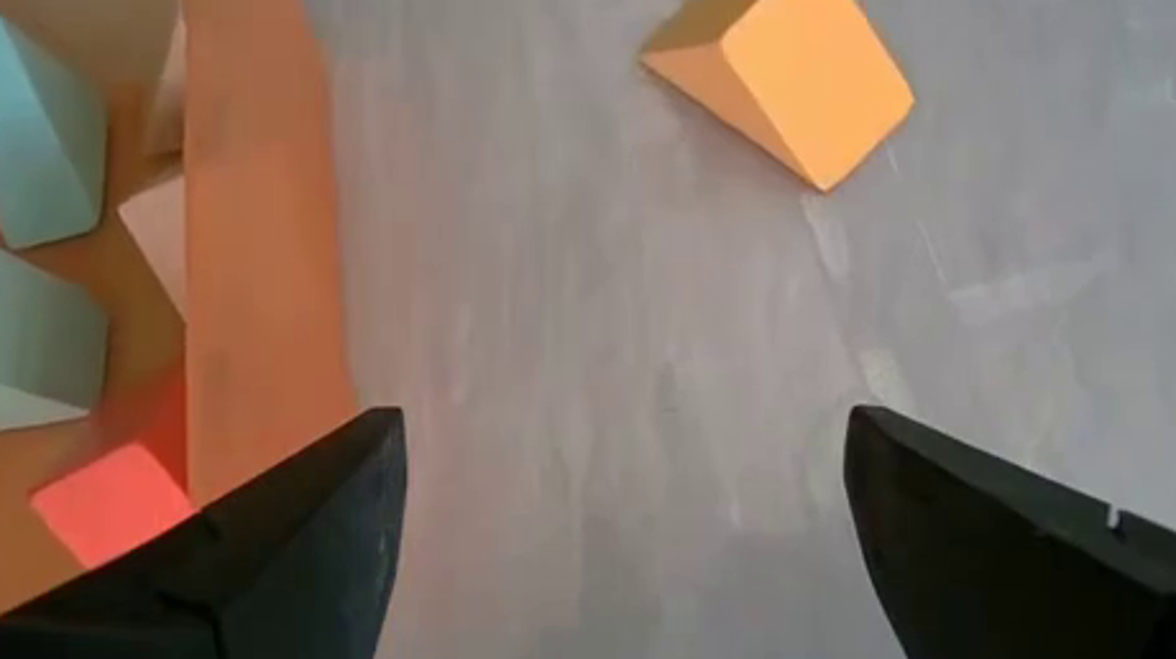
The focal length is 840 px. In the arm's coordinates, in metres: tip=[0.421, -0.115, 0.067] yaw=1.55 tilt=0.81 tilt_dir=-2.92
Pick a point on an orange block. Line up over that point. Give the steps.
Orange block: pixel (770, 49)
Going straight down, the gripper lands at: (667, 536)
Error right in the image ≈ 0.029 m
Error up in the image ≈ 0.090 m
Image right, in the arm's axes = (cos(yaw), sin(yaw)) = (cos(1.55), sin(1.55)) = (0.021, 1.000)
Image up, in the arm's axes = (-sin(yaw), cos(yaw)) = (-1.000, 0.021)
Move = error right × image right + error up × image up = 0.029 × (0.021, 1.000) + 0.090 × (-1.000, 0.021) = (-0.089, 0.031) m
Goal = tip + move = (0.421, -0.115) + (-0.089, 0.031) = (0.332, -0.084) m
Length of the move = √((-0.089)² + 0.031²) = 0.094 m
Lined up before moving (within 0.02 m)? 0.094 ≥ 0.02, so no
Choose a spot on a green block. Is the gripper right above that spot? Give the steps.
Green block: pixel (19, 108)
Going straight down, the gripper lands at: (667, 536)
Error right in the image ≈ -0.154 m
Error up in the image ≈ 0.107 m
Image right, in the arm's axes = (cos(yaw), sin(yaw)) = (cos(1.55), sin(1.55)) = (0.021, 1.000)
Image up, in the arm's axes = (-sin(yaw), cos(yaw)) = (-1.000, 0.021)
Move = error right × image right + error up × image up = -0.154 × (0.021, 1.000) + 0.107 × (-1.000, 0.021) = (-0.110, -0.152) m
Goal = tip + move = (0.421, -0.115) + (-0.110, -0.152) = (0.311, -0.267) m
Length of the move = √((-0.110)² + (-0.152)²) = 0.188 m
Lined up (within 0.02 m)? 0.188 ≥ 0.02, so no
